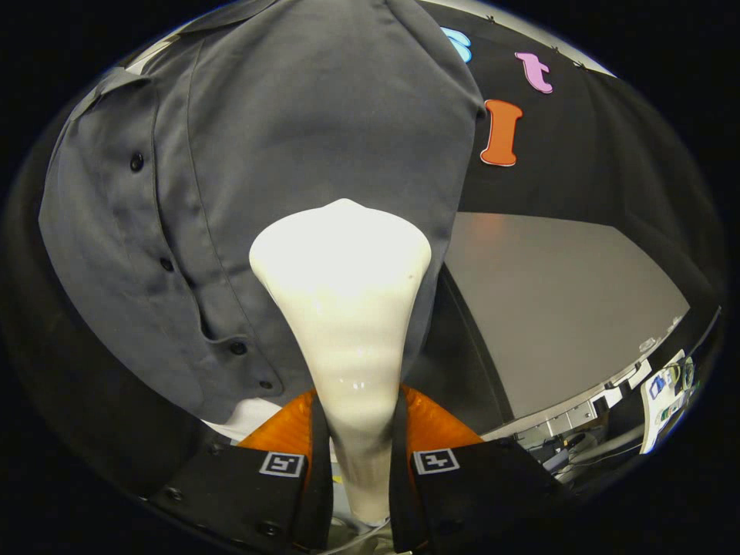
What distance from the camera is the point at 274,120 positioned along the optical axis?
112 millimetres

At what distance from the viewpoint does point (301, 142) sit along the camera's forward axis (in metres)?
0.124

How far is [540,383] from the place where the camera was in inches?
5.78

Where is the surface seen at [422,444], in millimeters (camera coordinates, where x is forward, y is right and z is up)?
(78, 23, -78)

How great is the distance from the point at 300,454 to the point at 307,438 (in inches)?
0.49

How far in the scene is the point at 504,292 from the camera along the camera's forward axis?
0.234 m

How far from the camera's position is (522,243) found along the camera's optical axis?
12.21 inches

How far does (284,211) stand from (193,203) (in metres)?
0.069

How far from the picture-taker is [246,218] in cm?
14.1

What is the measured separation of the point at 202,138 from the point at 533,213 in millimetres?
1186

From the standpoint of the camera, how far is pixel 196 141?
0.108 meters

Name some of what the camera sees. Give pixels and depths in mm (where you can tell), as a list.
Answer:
- grey button-up shirt (292, 139): 122 mm
- white garment steamer (346, 308)

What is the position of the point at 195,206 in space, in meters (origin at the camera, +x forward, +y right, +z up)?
(0.131, -0.118, 0.056)

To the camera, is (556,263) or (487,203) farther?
(487,203)

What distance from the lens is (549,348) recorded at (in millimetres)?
173

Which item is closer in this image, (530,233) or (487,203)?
(530,233)

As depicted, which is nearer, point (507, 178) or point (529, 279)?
point (529, 279)

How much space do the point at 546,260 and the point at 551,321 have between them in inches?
4.85
